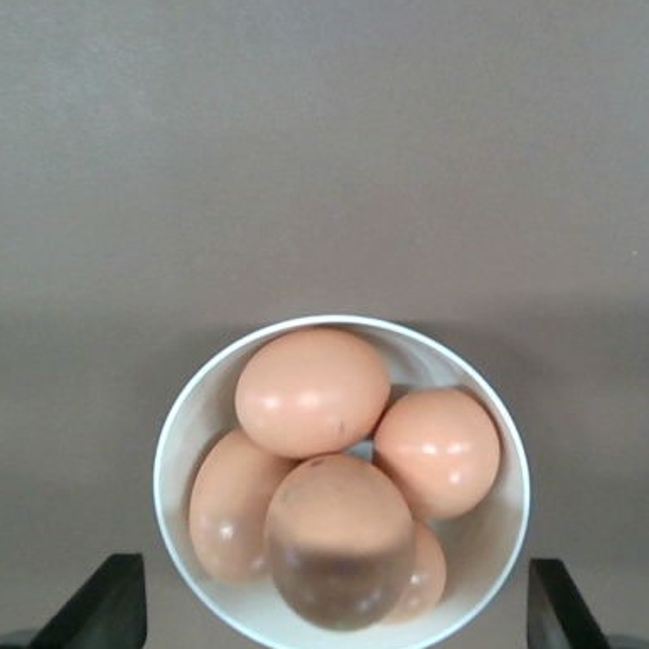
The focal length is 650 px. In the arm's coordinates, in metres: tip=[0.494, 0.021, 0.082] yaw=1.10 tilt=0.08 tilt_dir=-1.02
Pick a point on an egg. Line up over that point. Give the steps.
Egg: at (337, 525)
Where the gripper would land: (347, 545)
Gap right in the image: about -0.003 m
Gap up in the image: about 0.005 m
Image right, in the arm's axes = (cos(yaw), sin(yaw)) = (cos(1.10), sin(1.10)) = (0.454, 0.891)
Image up, in the arm's axes = (-sin(yaw), cos(yaw)) = (-0.891, 0.454)
Move = gap right * image right + gap up * image up = -0.003 * (0.454, 0.891) + 0.005 * (-0.891, 0.454) = (-0.006, 0.000) m
New position = tip + move = (0.494, 0.021) + (-0.006, 0.000) = (0.488, 0.021) m
Length of the move = sqrt((-0.006)^2 + 0.000^2) = 0.006 m
Already lined up (within 0.02 m)? 0.006 < 0.02, so yes
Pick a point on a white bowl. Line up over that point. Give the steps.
White bowl: at (484, 538)
Where the gripper would land: (347, 545)
Gap right in the image: about 0.042 m
Gap up in the image: about -0.019 m
Image right, in the arm's axes = (cos(yaw), sin(yaw)) = (cos(1.10), sin(1.10)) = (0.454, 0.891)
Image up, in the arm's axes = (-sin(yaw), cos(yaw)) = (-0.891, 0.454)
Move = gap right * image right + gap up * image up = 0.042 * (0.454, 0.891) + (-0.019) * (-0.891, 0.454) = (0.036, 0.029) m
New position = tip + move = (0.494, 0.021) + (0.036, 0.029) = (0.530, 0.050) m
Length of the move = sqrt(0.036^2 + 0.029^2) = 0.046 m
Already lined up (within 0.02 m)? 0.046 >= 0.02, so no
